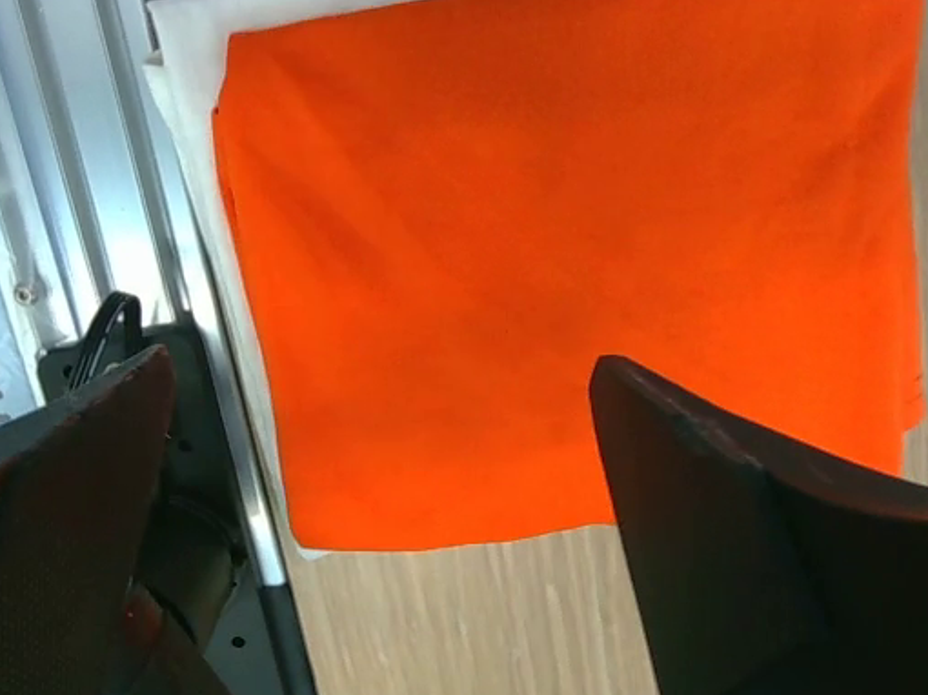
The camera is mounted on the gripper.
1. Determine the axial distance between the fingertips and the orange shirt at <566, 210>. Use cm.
approximately 9.4 centimeters
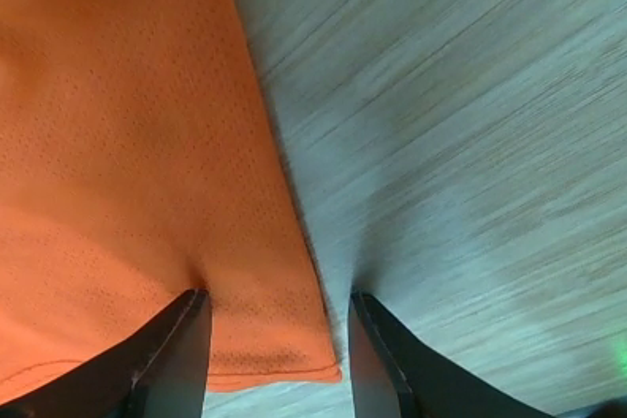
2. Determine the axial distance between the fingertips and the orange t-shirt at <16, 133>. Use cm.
approximately 0.6 centimeters
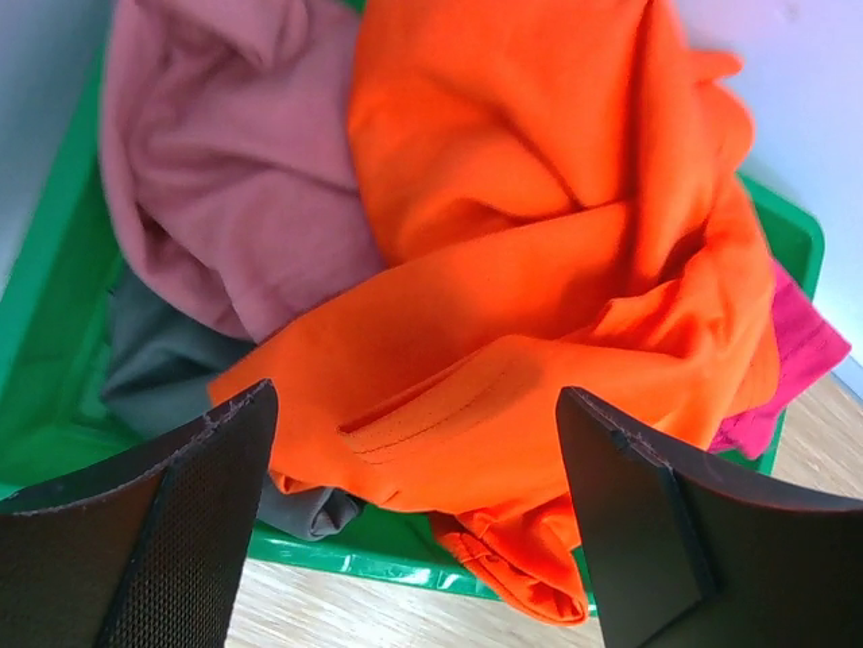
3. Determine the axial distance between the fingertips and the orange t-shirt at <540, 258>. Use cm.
approximately 5.3 centimeters
